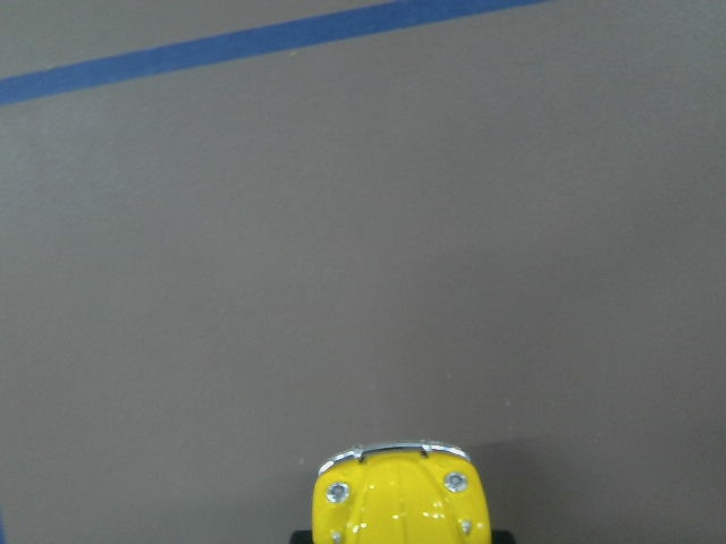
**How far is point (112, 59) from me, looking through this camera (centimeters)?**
The camera is 18.4cm from point (112, 59).

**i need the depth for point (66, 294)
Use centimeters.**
Maybe 19.0cm.

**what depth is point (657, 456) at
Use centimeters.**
Looks like 18.7cm.

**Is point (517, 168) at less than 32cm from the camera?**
Yep.

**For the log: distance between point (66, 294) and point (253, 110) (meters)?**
About 0.095m apart.

